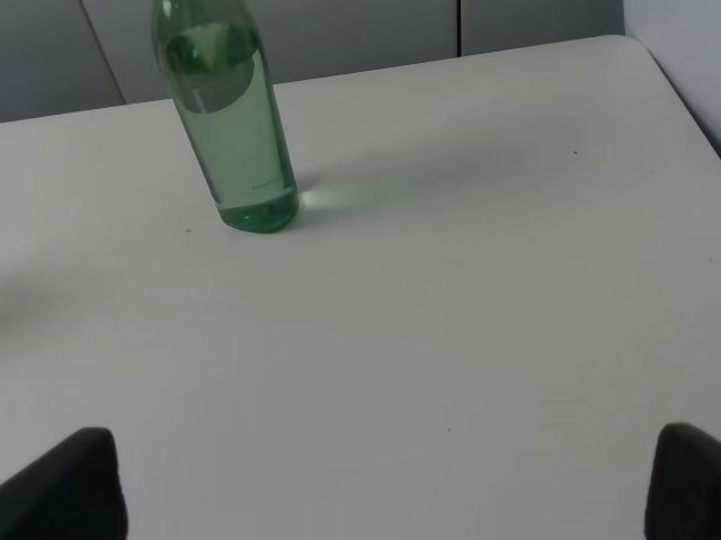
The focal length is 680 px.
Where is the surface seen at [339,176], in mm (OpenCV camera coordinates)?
(-15, -83, 567)

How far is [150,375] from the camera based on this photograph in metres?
0.45

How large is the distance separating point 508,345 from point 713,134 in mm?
280

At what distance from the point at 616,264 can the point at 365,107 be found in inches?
10.80

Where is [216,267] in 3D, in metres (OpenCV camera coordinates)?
(-0.106, -0.006, 0.513)

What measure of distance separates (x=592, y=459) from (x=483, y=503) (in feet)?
0.22

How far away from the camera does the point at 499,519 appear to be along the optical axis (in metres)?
0.36

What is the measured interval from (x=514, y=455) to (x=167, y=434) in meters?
0.21

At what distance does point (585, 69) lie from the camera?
0.62 m

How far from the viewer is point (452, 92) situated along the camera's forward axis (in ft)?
2.05

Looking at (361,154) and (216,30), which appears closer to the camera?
(216,30)

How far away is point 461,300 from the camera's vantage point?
1.524ft

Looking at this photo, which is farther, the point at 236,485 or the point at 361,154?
the point at 361,154

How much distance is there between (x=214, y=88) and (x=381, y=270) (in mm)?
169

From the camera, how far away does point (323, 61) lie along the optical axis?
31.05 inches

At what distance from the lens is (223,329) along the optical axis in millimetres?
473

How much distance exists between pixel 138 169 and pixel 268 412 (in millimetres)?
289

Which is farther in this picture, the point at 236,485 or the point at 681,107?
the point at 681,107

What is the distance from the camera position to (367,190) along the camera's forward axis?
0.55 m

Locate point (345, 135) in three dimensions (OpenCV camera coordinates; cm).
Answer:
(-1.1, -12.4, 60.1)

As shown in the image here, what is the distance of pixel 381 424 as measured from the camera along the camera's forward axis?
40.9 cm
